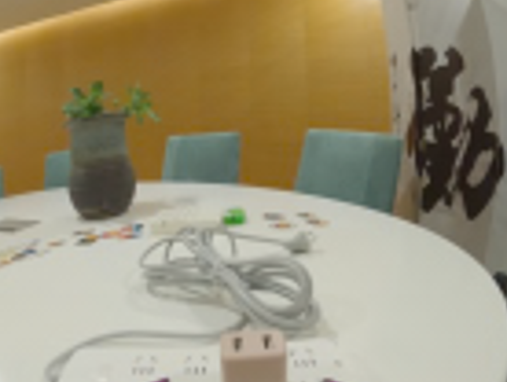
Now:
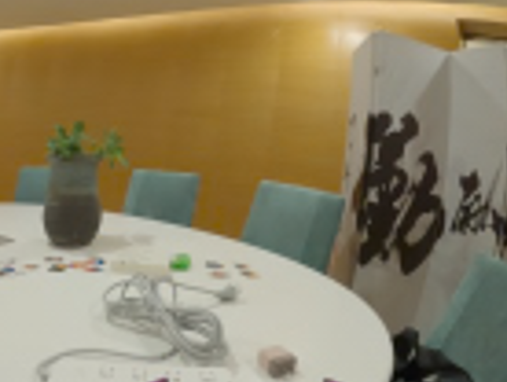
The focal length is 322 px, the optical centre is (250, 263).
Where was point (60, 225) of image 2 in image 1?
[88, 195]
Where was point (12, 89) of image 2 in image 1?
[27, 84]
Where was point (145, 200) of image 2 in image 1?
[183, 165]
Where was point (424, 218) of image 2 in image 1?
[483, 157]
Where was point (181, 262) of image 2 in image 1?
[235, 216]
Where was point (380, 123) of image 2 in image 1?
[425, 58]
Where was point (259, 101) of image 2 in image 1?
[288, 55]
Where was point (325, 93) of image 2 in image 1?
[356, 41]
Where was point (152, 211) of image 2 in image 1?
[193, 177]
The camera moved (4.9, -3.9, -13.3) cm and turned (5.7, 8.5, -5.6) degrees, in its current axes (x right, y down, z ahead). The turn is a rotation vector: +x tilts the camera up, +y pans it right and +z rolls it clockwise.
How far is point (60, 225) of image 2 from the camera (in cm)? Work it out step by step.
In image 1: (88, 195)
Lens distortion: too large to triangulate
Depth by eye ≈ 83.0 cm
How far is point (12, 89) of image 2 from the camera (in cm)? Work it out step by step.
In image 1: (27, 84)
Lens distortion: too large to triangulate
Depth by eye ≈ 240.0 cm
